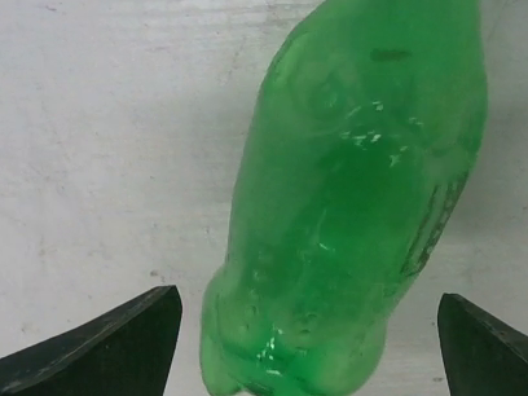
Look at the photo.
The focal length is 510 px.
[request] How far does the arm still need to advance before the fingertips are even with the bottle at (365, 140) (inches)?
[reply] 0.4 inches.
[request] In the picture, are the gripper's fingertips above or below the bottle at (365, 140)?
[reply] Below.
